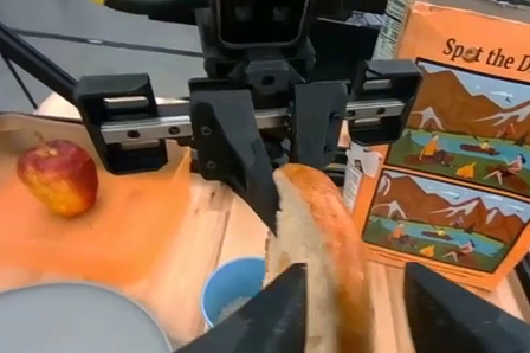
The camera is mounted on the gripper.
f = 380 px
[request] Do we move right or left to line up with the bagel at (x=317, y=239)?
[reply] left
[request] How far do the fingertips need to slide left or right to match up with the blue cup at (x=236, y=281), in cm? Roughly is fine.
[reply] 9 cm left.
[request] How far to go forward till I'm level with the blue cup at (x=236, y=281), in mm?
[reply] About 211 mm along the axis.
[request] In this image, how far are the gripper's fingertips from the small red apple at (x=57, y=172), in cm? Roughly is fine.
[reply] Something like 44 cm.
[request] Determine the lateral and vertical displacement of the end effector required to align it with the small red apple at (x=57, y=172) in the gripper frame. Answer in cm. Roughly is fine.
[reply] The gripper should go 30 cm left and 5 cm down.
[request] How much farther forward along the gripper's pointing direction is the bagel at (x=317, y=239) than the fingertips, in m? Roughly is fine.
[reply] Something like 0.01 m.
